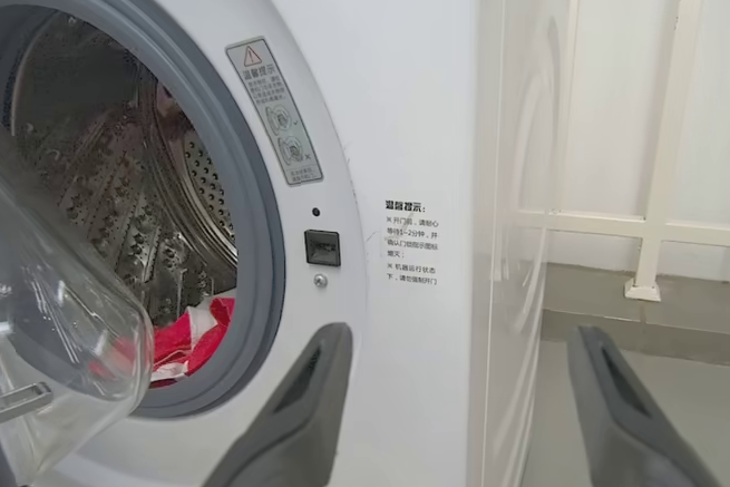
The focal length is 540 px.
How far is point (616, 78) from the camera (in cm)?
120.8
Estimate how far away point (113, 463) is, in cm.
49.0
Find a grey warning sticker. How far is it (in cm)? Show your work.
Location: (252, 58)
Endpoints: (244, 42), (309, 181)
Apparent size = √((309 − 244)² + (181 − 42)²) = 153 px
True size ≈ 8.4 cm
Depth = focal length × true size ÷ apparent size = 540 × 8.4 ÷ 153 = 29.6 cm
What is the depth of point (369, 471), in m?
0.380
